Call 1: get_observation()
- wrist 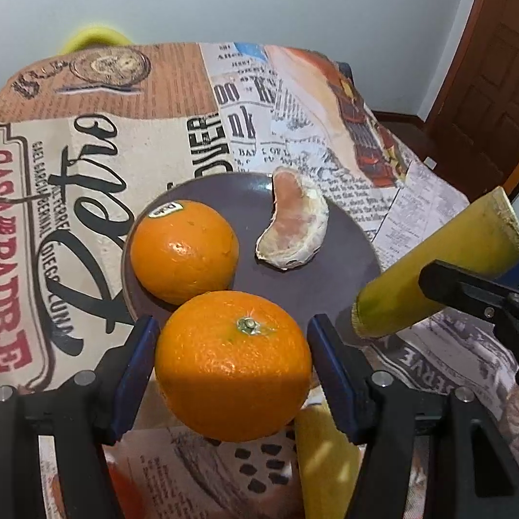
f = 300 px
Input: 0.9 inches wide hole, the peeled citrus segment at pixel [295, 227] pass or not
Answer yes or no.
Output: no
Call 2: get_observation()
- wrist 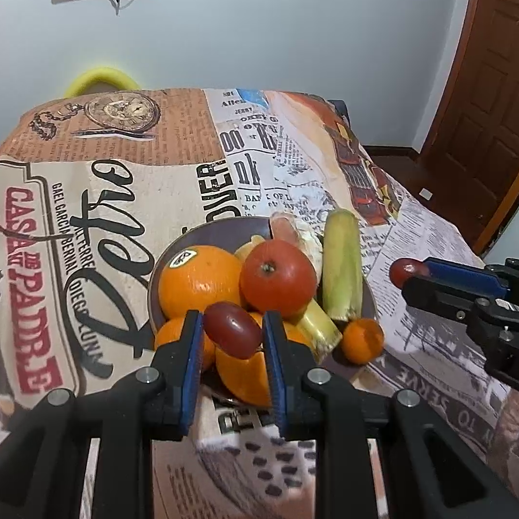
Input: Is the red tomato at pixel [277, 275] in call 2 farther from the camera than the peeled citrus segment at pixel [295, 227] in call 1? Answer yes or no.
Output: no
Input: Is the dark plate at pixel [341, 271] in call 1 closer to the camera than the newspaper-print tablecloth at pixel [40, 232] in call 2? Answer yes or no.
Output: yes
